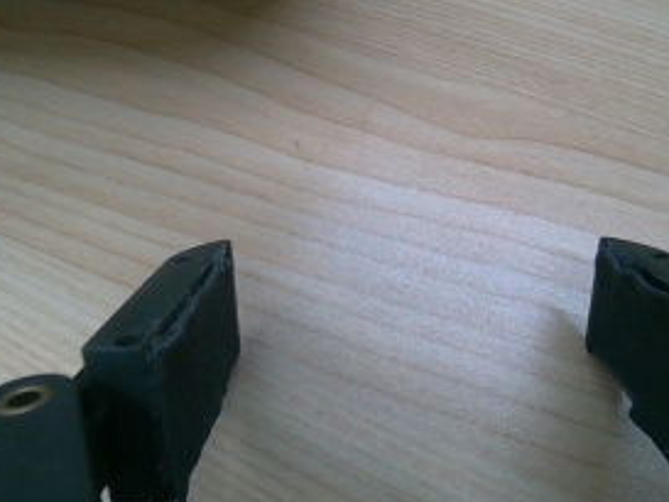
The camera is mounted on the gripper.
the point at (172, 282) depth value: 0.08m
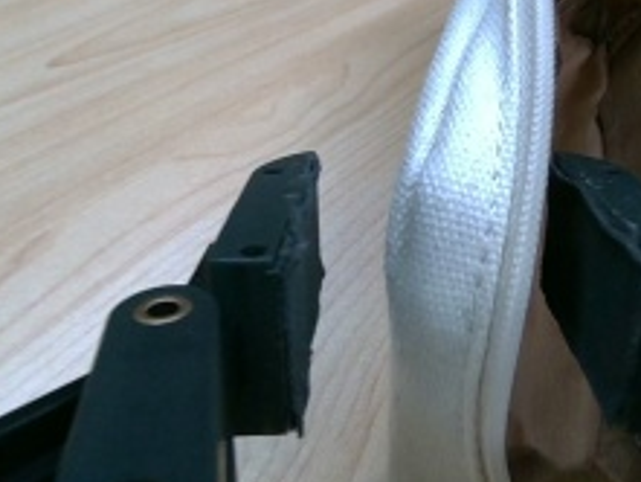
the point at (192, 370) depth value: 0.07m
